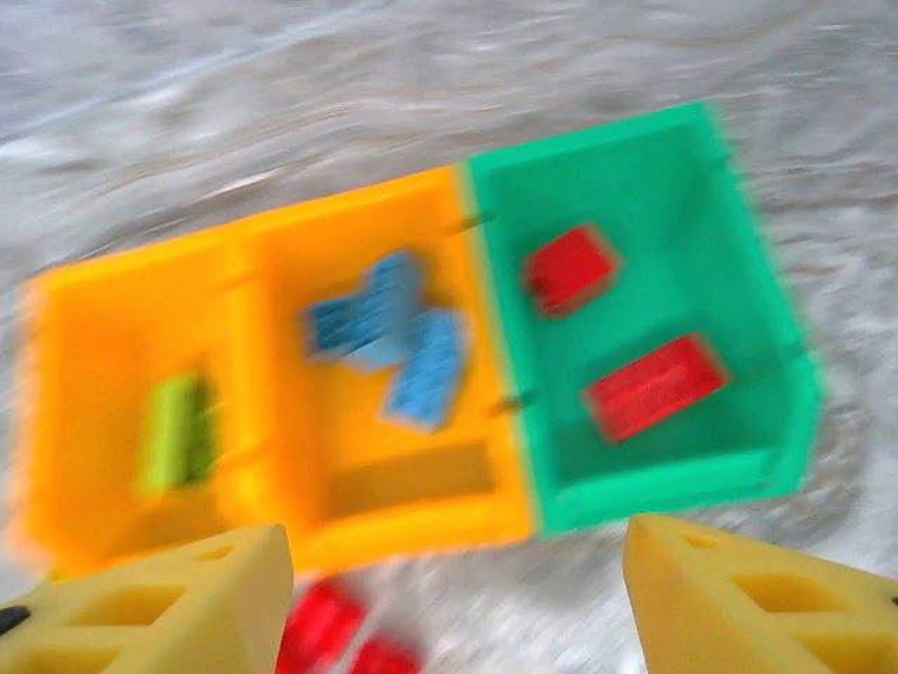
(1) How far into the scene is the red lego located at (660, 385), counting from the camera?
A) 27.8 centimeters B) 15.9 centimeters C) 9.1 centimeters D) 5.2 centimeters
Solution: A
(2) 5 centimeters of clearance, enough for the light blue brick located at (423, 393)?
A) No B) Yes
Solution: B
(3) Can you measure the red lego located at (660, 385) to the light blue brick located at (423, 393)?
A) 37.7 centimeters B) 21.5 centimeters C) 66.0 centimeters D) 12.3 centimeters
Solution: D
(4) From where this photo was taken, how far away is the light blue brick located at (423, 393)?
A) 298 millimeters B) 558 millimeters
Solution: A
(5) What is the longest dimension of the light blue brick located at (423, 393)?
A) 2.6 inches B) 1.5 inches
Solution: A
